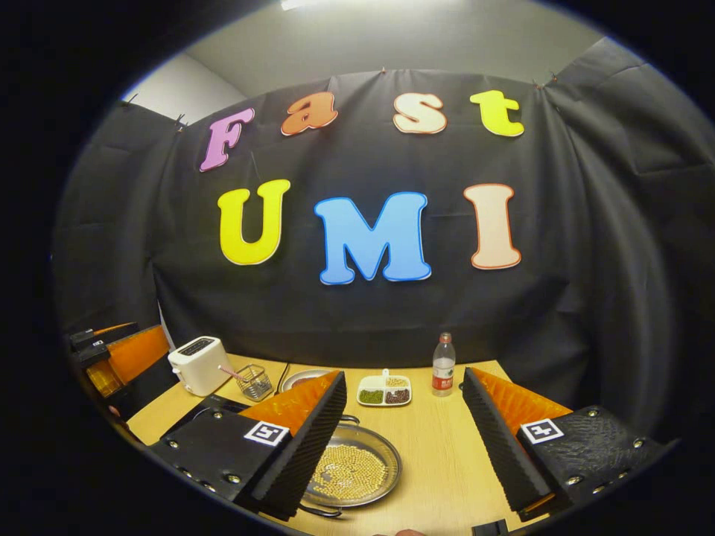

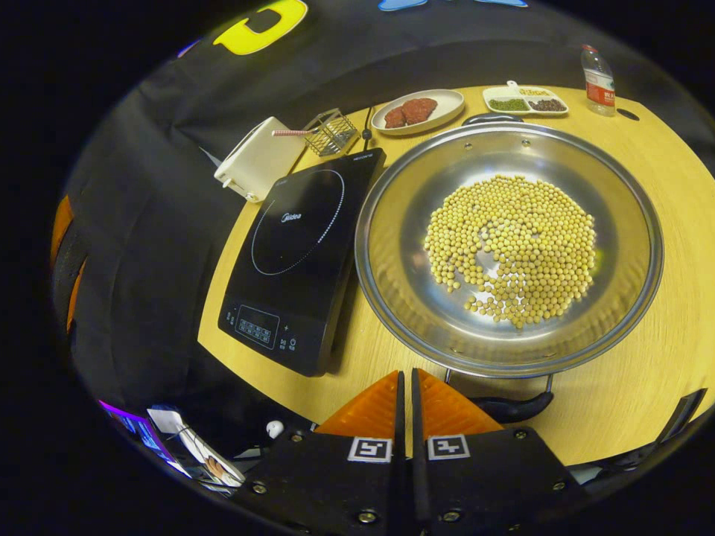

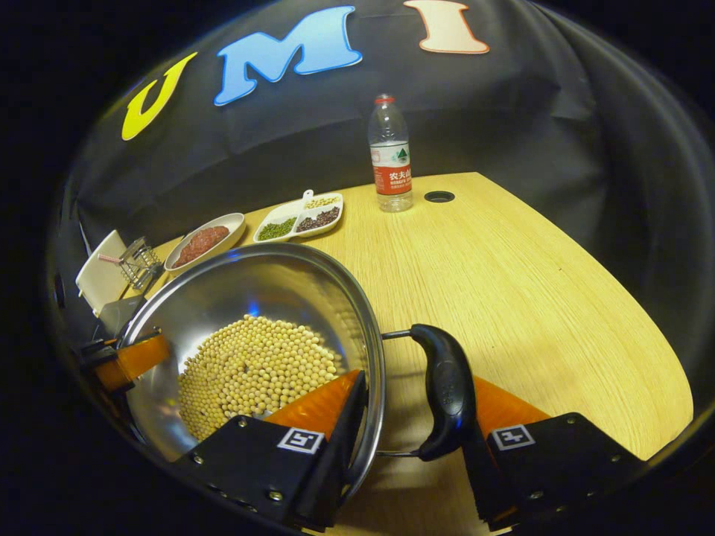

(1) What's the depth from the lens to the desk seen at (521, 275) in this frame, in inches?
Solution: around 7.9 inches
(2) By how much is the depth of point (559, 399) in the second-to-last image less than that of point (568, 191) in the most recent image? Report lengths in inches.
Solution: 10.5 inches
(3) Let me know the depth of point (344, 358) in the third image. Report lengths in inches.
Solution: around 7.0 inches
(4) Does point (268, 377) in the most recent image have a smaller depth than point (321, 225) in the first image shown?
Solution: yes
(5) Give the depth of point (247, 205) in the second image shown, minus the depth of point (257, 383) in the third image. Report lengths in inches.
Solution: 17.8 inches
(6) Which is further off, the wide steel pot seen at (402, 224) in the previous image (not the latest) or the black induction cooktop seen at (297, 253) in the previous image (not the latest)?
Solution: the black induction cooktop
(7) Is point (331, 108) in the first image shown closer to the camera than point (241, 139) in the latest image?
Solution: no
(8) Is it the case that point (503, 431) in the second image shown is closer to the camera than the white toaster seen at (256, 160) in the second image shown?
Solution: yes
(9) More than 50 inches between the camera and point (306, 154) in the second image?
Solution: no
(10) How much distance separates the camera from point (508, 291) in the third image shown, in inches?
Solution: around 7.5 inches
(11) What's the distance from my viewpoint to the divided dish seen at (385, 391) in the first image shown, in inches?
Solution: around 24.1 inches
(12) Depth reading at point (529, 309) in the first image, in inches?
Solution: around 24.8 inches
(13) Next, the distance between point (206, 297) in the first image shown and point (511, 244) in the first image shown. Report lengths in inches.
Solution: around 45.1 inches
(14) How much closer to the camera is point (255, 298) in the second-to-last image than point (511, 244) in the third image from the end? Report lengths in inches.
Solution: 12.6 inches
